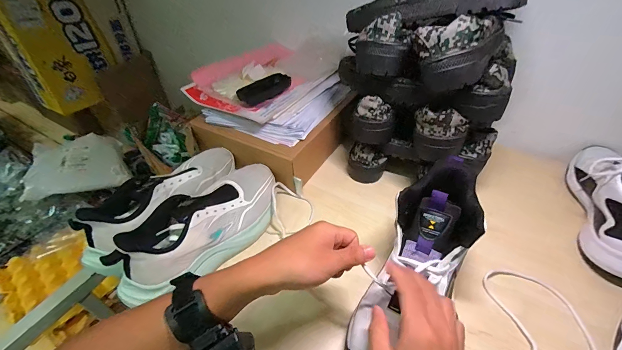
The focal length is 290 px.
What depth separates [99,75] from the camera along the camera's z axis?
1128 mm

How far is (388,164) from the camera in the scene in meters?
0.552

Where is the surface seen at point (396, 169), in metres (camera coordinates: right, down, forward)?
(0.162, -0.011, 0.556)

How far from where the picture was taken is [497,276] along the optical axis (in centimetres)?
41.2

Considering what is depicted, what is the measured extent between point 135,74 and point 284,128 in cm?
103.7

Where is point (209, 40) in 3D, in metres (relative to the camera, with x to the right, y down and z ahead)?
(-0.438, -0.579, 1.264)

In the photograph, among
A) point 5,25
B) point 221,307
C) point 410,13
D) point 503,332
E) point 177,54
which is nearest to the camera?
point 221,307

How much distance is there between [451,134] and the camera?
1.387 feet

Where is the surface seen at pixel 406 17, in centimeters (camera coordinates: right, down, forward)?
(13.3, -22.0, 41.0)

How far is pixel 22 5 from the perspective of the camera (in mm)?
862

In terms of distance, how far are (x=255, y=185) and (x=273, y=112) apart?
148 mm

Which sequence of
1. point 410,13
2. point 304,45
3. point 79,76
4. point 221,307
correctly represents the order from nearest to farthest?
point 221,307 < point 410,13 < point 304,45 < point 79,76

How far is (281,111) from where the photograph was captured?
0.555 metres

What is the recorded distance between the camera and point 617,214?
1.282 ft

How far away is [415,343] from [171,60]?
1.342 metres

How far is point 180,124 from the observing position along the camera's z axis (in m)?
0.802

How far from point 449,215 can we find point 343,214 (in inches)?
7.64

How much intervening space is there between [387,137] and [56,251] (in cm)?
88.6

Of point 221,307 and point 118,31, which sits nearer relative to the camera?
point 221,307

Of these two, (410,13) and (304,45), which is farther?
(304,45)

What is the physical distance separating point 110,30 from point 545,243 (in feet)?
4.528

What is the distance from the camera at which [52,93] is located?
40.42 inches

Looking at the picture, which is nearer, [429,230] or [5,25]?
[429,230]
